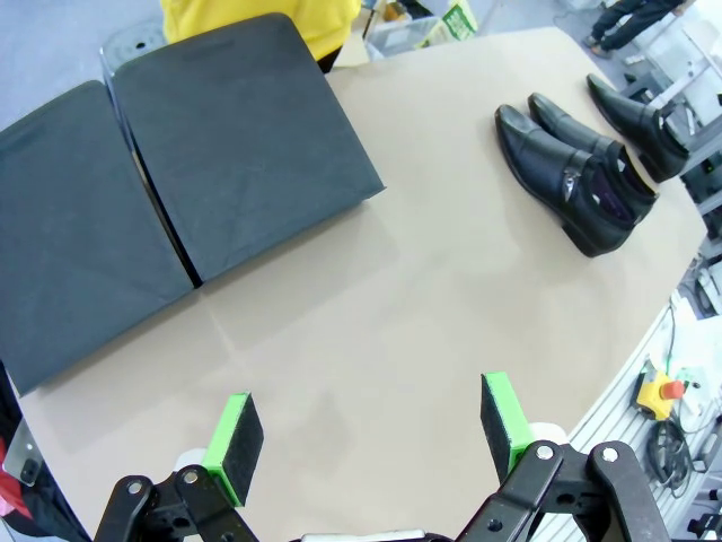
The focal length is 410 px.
I want to know how far pixel [403, 105] is from the emergency stop button seen at [657, 393]. Measure in millimetres. Roughly is fine. Answer: 692 millimeters
I want to know how far pixel [221, 385] is from pixel [654, 517]. Measure in millimetres. Roughly is fine. Answer: 393 millimeters
I want to know how far pixel [458, 486] is from pixel [109, 197]. Measure in millimetres. Roughly is fine. Answer: 473 millimeters
I want to know how far pixel [25, 174] is from pixel [675, 36]. Measure in millimetres. Roughly is fine. Answer: 3763 millimeters
